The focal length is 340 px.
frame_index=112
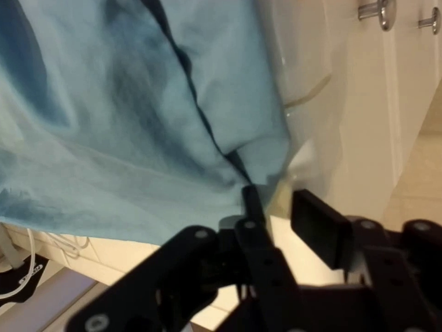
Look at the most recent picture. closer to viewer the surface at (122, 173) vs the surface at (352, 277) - the surface at (352, 277)
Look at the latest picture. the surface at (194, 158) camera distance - 17 cm
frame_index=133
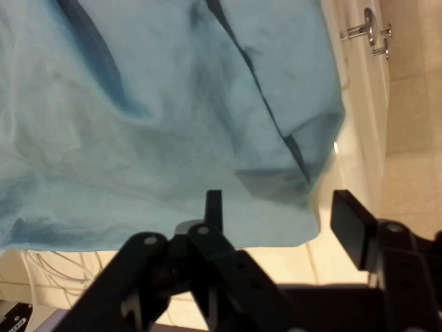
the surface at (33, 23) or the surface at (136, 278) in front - the surface at (136, 278)
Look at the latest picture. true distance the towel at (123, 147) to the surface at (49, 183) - 12 cm
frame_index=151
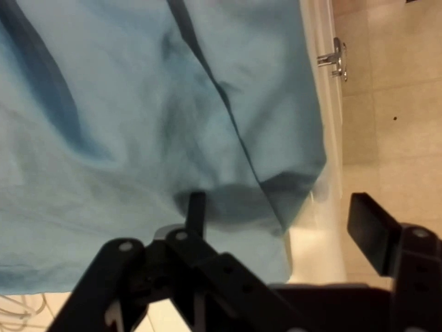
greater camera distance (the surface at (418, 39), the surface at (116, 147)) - the surface at (418, 39)
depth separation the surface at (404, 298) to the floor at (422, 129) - 96 cm
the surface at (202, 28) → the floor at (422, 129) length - 109 cm
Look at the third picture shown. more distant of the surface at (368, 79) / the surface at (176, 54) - the surface at (368, 79)
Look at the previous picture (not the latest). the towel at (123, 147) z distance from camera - 20 cm
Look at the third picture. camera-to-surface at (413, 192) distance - 113 cm
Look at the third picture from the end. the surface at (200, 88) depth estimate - 14 cm
